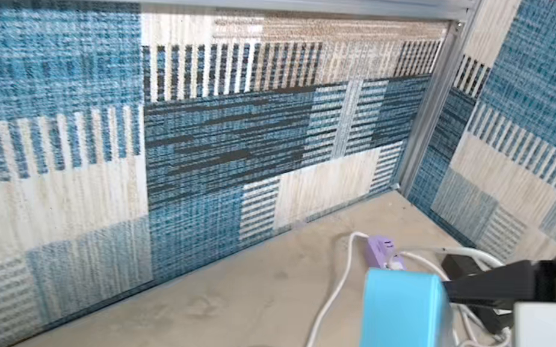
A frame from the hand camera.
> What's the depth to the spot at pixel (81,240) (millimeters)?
The depth is 503 millimeters.
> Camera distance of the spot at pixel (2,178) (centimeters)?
Around 42.0 centimeters.
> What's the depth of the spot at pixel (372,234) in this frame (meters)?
The camera is 0.748 meters from the spot at pixel (372,234).
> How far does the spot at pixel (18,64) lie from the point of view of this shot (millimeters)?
Estimated at 386 millimeters.
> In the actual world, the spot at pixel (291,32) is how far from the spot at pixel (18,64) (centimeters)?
My estimate is 28.5 centimeters.
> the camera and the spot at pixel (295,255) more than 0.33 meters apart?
yep
